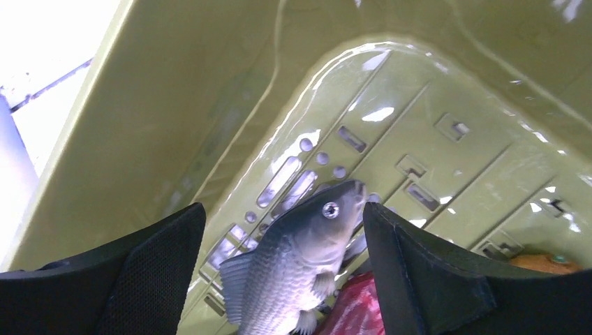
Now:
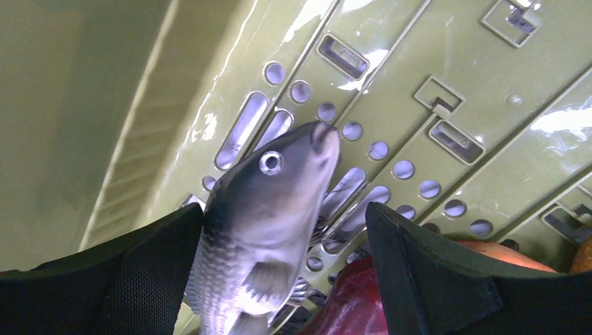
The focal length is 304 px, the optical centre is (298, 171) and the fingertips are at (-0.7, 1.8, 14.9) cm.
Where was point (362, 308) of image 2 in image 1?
[359, 310]
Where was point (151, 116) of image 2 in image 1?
[223, 168]
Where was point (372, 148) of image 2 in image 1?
[369, 197]
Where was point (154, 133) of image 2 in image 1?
[220, 179]
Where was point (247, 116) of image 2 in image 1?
[283, 172]
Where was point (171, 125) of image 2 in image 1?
[231, 174]
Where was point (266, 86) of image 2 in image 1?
[299, 152]
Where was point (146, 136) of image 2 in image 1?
[216, 180]
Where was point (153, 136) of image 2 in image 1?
[219, 181]
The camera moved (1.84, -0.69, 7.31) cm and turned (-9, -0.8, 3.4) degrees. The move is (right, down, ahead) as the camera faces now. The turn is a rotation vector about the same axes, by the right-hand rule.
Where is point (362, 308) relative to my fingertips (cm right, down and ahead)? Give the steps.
In image 1: (359, 310)
Lens distortion: small
Corrected for the turn = (359, 310) rotated by (9, 0.8, -3.4) degrees = (366, 252)
Parallax in y = 252 - 308 = -56 px
Pixels from centre = 252 - 171 = 81 px
Depth = (focal length · move down - pixels from centre · move ahead) / parallax = (304 · (-0.69) - 81 · 7.31) / (-56) = (-209.76 - 592.11) / (-56) = -801.87 / (-56) = 14.3 cm
Right of the camera = (x - centre x) · depth / focal length = (362 - 298) · 14.3 / 304 = 3.0 cm
Down from the camera = (y - centre y) · depth / focal length = (308 - 171) · 14.3 / 304 = 6.4 cm
Offset = (right, down, depth) - fingertips = (3.0, 6.4, 14.3) - (-0.7, 1.8, 14.9) = (3.7, 4.6, -0.6) cm
Would closing now pinch that exact spot? no
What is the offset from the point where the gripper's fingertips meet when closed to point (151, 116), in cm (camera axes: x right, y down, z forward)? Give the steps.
In image 1: (223, 168)
Lens distortion: small
Corrected for the turn = (223, 168) rotated by (9, 0.8, -3.4) degrees = (225, 124)
Parallax in x = 225 - 151 = 74 px
Pixels from centre = 225 - 298 = -73 px
Depth = (focal length · move right - pixels from centre · move ahead) / parallax = (304 · 1.84 - (-73) · 7.31) / 74 = (559.36 - (-533.63)) / 74 = 1092.99 / 74 = 14.8 cm
Right of the camera = (x - centre x) · depth / focal length = (151 - 298) · 14.8 / 304 = -7.2 cm
Down from the camera = (y - centre y) · depth / focal length = (116 - 171) · 14.8 / 304 = -2.7 cm
Offset = (right, down, depth) - fingertips = (-7.2, -2.7, 14.8) - (-0.7, 1.8, 14.9) = (-6.5, -4.5, -0.1) cm
Would closing now pinch that exact spot? no
